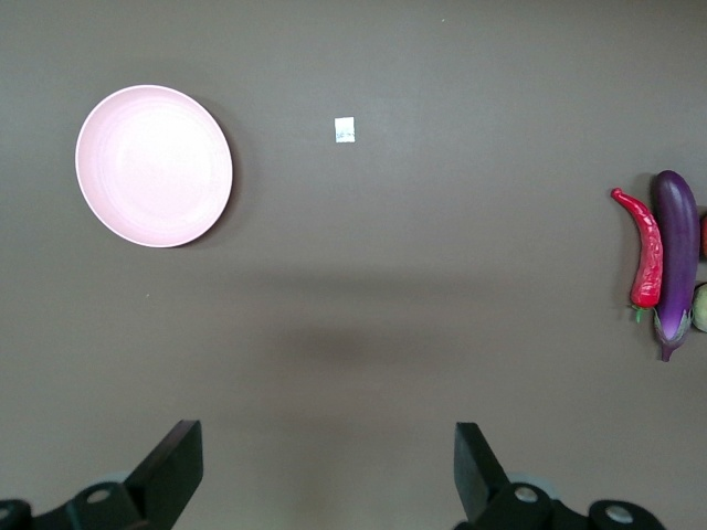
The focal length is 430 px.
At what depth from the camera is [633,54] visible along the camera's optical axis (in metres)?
0.517

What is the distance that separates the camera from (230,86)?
0.539 metres

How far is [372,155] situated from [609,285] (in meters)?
0.360

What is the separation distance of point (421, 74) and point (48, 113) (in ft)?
1.587

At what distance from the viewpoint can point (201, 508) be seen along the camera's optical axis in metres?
0.652

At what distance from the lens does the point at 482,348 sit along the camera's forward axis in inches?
23.26

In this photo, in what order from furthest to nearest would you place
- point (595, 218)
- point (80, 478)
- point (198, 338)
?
point (80, 478) > point (198, 338) > point (595, 218)

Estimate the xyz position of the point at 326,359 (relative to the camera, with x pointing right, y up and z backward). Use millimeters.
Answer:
(-43, -126, -601)

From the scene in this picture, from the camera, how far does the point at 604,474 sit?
61.9 cm

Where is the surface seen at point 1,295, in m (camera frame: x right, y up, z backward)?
(-0.502, -0.036, -0.599)

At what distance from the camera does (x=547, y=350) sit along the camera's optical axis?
589 mm

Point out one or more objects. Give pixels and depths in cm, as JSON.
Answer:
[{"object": "pink plate", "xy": [155, 167], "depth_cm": 55.6}, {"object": "small pale tag", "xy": [344, 129], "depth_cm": 54.4}, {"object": "chili", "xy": [645, 251], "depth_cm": 54.3}]

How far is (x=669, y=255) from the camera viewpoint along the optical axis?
528mm

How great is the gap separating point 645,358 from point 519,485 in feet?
1.970

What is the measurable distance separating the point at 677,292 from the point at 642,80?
266mm

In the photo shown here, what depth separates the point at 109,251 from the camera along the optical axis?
58.3 centimetres

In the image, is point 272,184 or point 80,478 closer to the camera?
point 272,184

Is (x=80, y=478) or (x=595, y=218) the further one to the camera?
(x=80, y=478)
